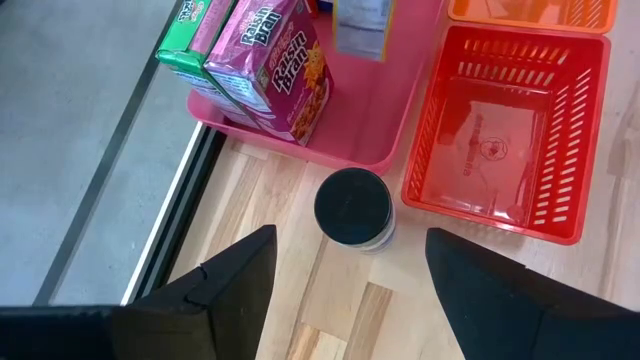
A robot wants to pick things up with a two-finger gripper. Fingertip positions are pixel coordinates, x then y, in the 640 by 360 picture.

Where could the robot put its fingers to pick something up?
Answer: [[318, 244], [398, 181]]

